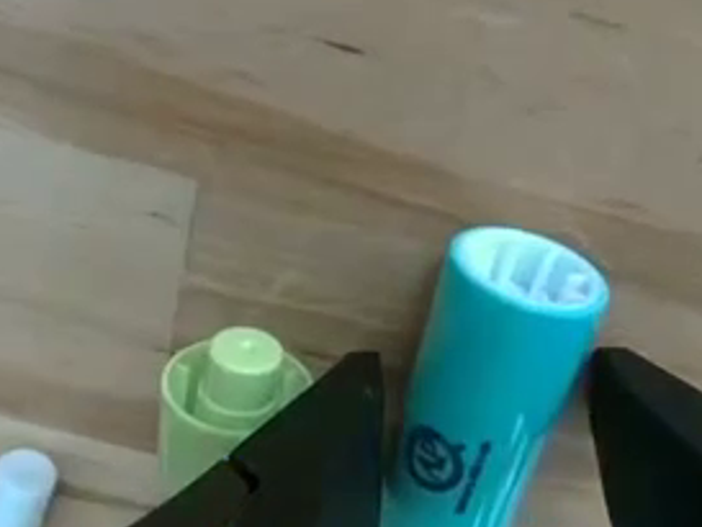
1. Is the surface at column 556, row 525 more in the foreground than the teal marker at column 466, row 451? True or false?
false
2. What's nearer the camera in this picture, the surface at column 507, row 14 or the surface at column 276, row 330? Tell me briefly.
Pretty sure it's the surface at column 507, row 14.
3. What is the depth value of the yellow-green marker at column 219, row 394? Roughly is fine. Tell me briefly.
About 11 cm from the camera.
4. What is the distance between the surface at column 507, row 14 and the yellow-green marker at column 219, row 394, measured point to point? Roughly is fine. Tell me briefly.
It's about 6 cm.
5. Estimate how far from the lens the surface at column 250, row 32 is. Roughly is fine. Tell me briefly.
Roughly 9 cm from the viewpoint.
6. Tell me the distance from the viewpoint to the surface at column 567, row 222. Roughly is fine. Tell me briefly.
About 10 cm.
7. Let me know the depth of the surface at column 585, row 37. Roughly is fine. Tell me briefly.
About 9 cm.
